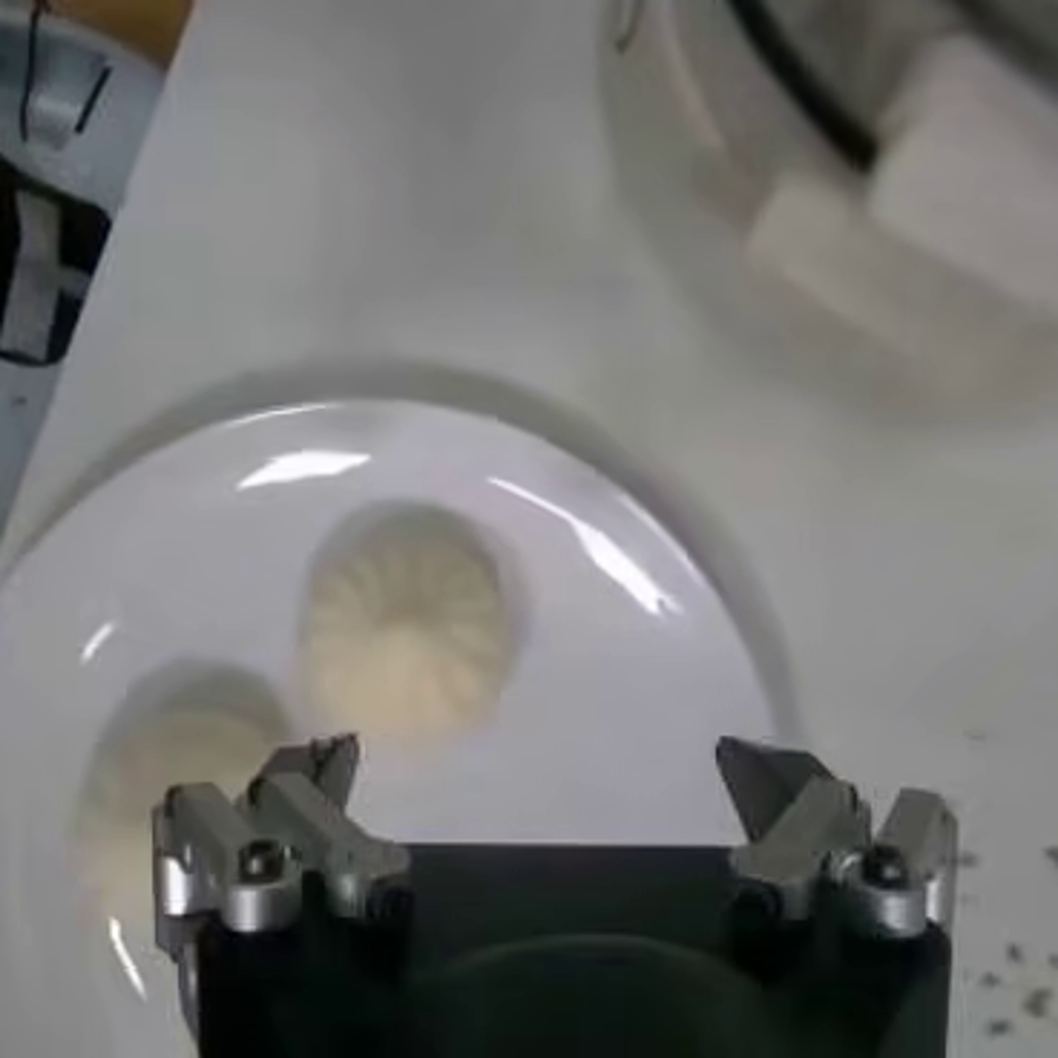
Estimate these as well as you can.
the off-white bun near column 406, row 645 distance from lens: 37 centimetres
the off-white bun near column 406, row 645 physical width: 8 centimetres
